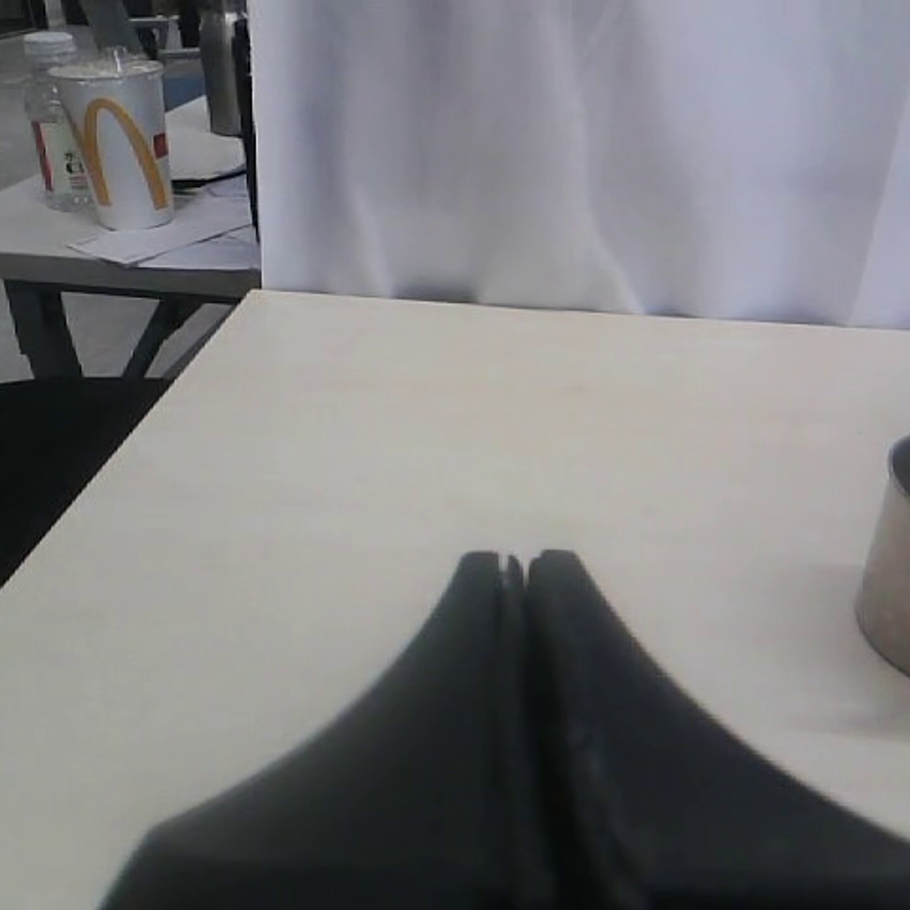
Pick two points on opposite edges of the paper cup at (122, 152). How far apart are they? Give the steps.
True size: about 15.2 cm
Edges: (103, 56), (138, 229)
Apparent size = sqrt((138 - 103)^2 + (229 - 56)^2) = 177 px
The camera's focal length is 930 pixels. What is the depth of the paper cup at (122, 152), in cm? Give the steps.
Depth = focal length * true size / apparent size = 930 * 15.2 / 177 = 79.9 cm
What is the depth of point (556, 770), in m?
0.079
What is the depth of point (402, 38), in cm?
60.8
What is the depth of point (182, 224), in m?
0.860
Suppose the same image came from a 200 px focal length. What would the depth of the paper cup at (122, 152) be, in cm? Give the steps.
Depth = focal length * true size / apparent size = 200 * 15.2 / 177 = 17.2 cm
